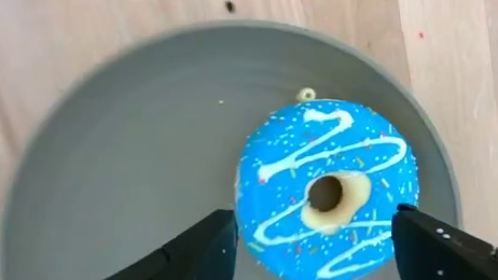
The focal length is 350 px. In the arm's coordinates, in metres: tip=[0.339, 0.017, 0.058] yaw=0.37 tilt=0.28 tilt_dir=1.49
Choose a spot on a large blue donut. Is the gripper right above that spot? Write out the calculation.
Large blue donut: at (323, 136)
Going straight down, the gripper lands at: (297, 195)
Error right in the image ≈ 0.010 m
Error up in the image ≈ 0.023 m
Image right, in the arm's axes = (cos(yaw), sin(yaw)) = (cos(0.37), sin(0.37)) = (0.932, 0.362)
Image up, in the arm's axes = (-sin(yaw), cos(yaw)) = (-0.362, 0.932)
Move = error right × image right + error up × image up = 0.010 × (0.932, 0.362) + 0.023 × (-0.362, 0.932) = (0.001, 0.025) m
New position = tip + move = (0.339, 0.017) + (0.001, 0.025) = (0.340, 0.042) m
Length of the move = √(0.001² + 0.025²) = 0.025 m
Lined up (within 0.02 m)? 0.025 ≥ 0.02, so no
